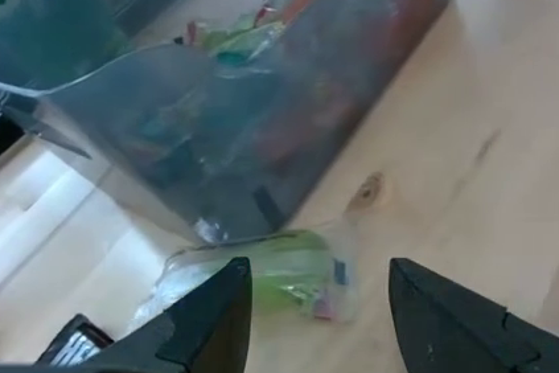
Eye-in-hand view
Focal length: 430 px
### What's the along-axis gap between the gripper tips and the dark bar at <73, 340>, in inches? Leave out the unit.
1

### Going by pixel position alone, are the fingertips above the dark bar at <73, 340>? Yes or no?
yes

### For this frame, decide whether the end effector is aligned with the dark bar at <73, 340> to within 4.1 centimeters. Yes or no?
no

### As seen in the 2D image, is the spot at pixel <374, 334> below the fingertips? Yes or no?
yes

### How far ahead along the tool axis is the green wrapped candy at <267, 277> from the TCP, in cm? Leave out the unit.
2

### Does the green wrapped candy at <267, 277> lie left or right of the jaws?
left

